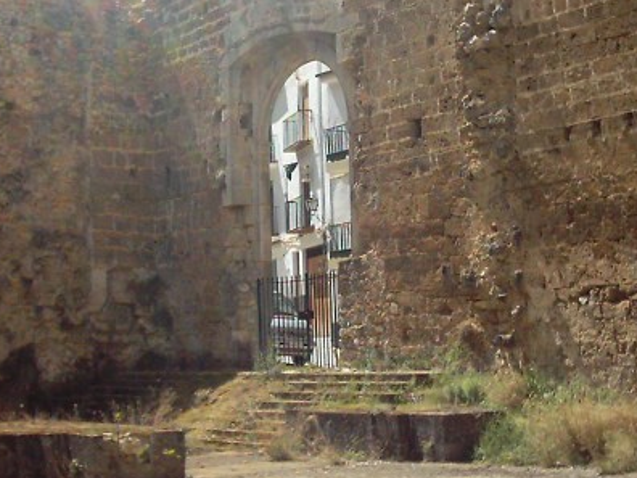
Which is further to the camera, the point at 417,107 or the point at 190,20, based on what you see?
the point at 190,20

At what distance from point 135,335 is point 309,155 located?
17610 millimetres

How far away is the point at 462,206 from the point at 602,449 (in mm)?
4214

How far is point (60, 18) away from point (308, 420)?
27.6 feet

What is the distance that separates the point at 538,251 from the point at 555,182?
0.74m

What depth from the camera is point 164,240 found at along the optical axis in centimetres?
1787

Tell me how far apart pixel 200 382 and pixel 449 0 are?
5.91 m

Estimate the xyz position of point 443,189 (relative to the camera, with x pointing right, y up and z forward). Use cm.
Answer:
(142, 57, 1361)

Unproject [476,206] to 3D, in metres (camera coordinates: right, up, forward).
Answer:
(1.72, 0.35, 12.97)

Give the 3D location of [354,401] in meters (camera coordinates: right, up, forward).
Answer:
(0.38, -1.73, 12.65)

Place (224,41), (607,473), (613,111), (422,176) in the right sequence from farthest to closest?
(224,41)
(422,176)
(613,111)
(607,473)

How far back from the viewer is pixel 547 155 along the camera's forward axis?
1234 cm

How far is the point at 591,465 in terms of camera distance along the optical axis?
31.5 ft

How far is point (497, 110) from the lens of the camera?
12800 millimetres

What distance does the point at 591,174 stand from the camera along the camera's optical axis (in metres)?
11.9

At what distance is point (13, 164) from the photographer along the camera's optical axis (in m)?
16.3

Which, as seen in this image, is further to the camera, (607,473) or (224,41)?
(224,41)

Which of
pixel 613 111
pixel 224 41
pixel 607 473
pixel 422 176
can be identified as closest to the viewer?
pixel 607 473

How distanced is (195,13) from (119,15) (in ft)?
4.54

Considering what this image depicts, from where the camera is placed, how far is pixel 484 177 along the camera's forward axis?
1285 cm

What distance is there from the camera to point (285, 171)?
3614cm

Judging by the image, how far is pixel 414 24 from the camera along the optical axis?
46.2 feet
